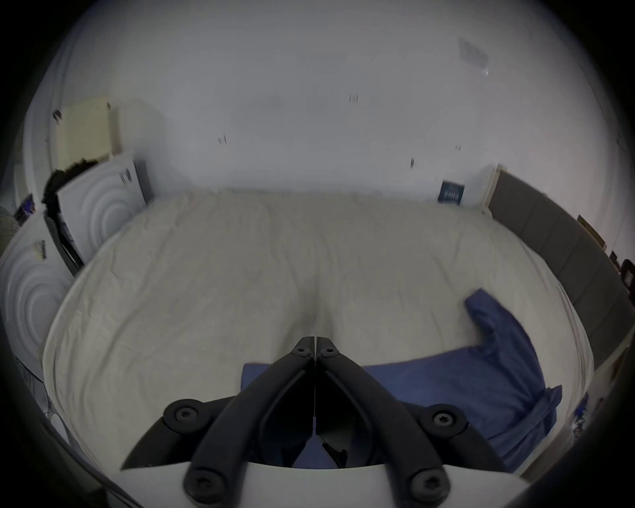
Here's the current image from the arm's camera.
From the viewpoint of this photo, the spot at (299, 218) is 24.0 inches away.
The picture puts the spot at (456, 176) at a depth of 32.8 inches.
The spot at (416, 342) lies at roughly 11.2 inches from the camera.
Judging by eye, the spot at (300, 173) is 34.9 inches from the camera.
